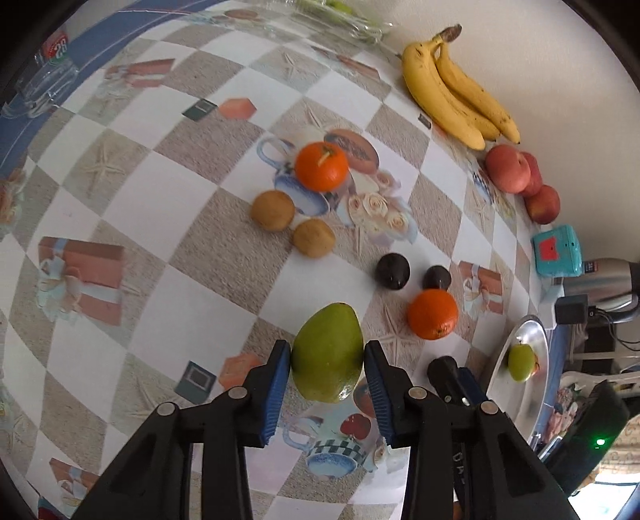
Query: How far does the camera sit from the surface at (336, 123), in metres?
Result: I'd say 0.184 metres.
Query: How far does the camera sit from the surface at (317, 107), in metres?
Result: I'd say 0.179 metres.
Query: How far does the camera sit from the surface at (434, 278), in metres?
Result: I'd say 0.180 metres.
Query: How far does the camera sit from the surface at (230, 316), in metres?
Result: I'd say 0.139 metres.
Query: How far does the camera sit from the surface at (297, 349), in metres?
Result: I'd say 0.115 metres.
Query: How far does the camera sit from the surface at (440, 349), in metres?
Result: I'd say 0.197 metres.
